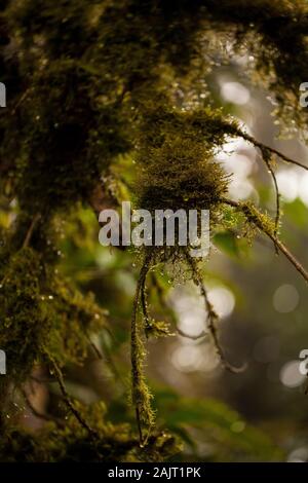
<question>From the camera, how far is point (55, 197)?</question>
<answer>940 mm</answer>
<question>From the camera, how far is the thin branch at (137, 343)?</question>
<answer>765 mm</answer>
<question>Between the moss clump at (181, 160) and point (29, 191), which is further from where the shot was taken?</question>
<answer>Point (29, 191)</answer>
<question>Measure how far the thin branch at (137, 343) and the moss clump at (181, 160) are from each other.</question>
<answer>171 mm</answer>
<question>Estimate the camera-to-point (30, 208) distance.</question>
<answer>956 mm</answer>
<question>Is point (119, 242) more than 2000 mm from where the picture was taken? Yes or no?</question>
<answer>No</answer>
